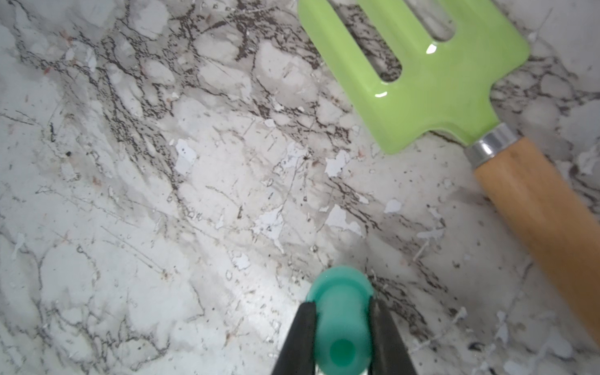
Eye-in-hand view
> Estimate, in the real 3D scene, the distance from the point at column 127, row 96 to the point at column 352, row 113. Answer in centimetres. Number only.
13.0
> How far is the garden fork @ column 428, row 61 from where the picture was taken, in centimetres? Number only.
10.7
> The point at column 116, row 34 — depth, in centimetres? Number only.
16.9
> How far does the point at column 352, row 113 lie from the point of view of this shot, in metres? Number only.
0.123
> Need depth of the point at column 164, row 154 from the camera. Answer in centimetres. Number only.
15.7
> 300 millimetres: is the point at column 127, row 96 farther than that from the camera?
no
